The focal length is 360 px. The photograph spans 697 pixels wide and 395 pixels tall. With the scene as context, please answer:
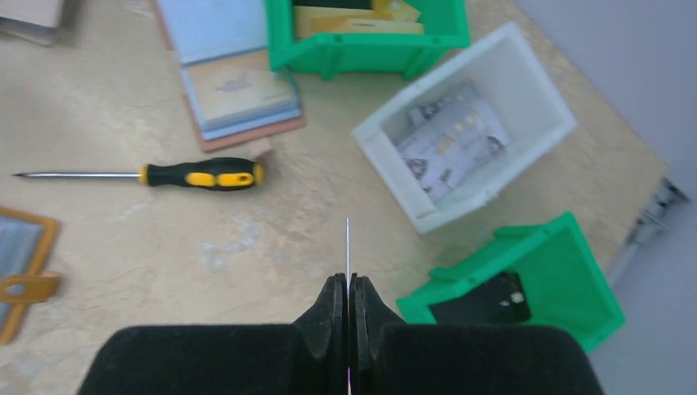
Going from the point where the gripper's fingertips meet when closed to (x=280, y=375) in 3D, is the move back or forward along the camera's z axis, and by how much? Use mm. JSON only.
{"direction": "back", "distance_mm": 116}

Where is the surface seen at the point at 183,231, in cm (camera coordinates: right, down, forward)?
(-15.8, 2.7, 32.8)

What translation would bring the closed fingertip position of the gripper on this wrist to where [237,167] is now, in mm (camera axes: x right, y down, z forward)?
(-102, -57, 168)

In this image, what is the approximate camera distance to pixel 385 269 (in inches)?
14.50

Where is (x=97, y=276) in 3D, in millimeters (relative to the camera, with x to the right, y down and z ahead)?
(-226, 65, 309)

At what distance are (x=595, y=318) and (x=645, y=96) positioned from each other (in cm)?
26.9

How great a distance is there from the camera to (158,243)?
32.2cm

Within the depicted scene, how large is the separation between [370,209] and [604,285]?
23.5cm

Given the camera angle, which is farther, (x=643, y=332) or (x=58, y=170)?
(x=643, y=332)

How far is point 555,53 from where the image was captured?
0.441m

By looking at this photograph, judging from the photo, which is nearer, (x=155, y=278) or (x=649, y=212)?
(x=155, y=278)

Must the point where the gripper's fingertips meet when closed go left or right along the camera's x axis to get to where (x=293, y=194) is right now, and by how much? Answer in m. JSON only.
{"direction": "left", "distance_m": 0.059}

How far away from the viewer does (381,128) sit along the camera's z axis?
337mm

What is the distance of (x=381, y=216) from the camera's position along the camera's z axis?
0.372 m

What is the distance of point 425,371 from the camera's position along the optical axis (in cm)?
3.1

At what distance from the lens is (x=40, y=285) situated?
0.921ft

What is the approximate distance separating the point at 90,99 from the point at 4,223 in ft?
0.401

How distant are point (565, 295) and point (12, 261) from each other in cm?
50.7

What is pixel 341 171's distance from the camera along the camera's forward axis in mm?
367

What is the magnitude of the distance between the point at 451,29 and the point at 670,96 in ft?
0.895

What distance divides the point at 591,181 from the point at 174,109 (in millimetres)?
479

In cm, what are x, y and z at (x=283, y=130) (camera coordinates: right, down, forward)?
(-7.1, -7.1, 35.2)

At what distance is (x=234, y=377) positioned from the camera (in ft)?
0.102

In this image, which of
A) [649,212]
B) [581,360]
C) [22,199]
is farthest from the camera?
[649,212]

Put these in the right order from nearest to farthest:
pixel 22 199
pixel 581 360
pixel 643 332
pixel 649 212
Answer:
pixel 581 360
pixel 22 199
pixel 643 332
pixel 649 212

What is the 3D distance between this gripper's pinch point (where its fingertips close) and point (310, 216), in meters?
0.212
